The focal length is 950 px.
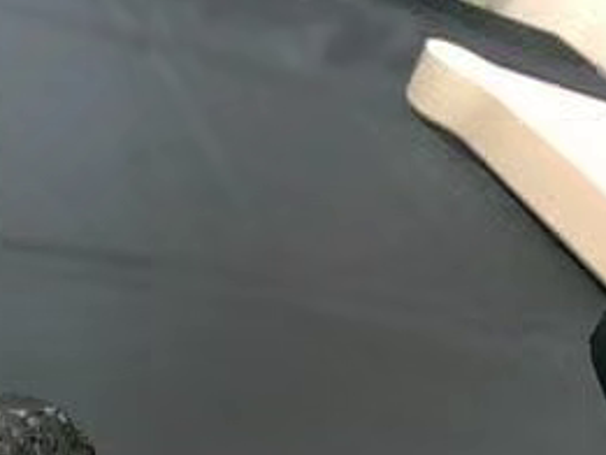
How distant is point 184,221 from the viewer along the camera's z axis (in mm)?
342

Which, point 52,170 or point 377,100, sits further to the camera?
point 377,100

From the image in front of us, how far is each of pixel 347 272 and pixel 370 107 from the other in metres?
0.20

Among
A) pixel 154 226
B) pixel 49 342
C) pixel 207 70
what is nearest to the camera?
pixel 49 342

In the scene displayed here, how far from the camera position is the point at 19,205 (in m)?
0.31

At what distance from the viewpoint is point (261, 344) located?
296 mm

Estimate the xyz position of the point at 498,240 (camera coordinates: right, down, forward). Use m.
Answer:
(0.094, 0.007, 0.453)

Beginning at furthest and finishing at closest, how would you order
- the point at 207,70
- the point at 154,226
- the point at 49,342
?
1. the point at 207,70
2. the point at 154,226
3. the point at 49,342

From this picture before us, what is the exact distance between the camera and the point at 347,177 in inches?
17.44

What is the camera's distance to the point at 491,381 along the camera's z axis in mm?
336

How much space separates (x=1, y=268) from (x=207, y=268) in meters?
0.07

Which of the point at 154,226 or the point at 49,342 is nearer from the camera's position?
the point at 49,342

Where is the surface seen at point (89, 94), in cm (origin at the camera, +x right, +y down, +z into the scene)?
(-8.9, -5.5, 40.0)

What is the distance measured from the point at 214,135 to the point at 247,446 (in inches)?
7.69

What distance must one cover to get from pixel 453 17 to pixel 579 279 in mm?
468

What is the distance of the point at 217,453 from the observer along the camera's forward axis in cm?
24.3

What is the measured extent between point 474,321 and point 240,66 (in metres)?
0.21

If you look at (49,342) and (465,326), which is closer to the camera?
(49,342)

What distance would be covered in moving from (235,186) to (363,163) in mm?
100

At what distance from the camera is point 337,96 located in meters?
0.53

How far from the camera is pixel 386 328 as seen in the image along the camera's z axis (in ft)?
1.11

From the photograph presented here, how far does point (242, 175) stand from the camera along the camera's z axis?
0.40m

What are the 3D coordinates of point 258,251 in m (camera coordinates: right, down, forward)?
(-0.016, 0.010, 0.347)
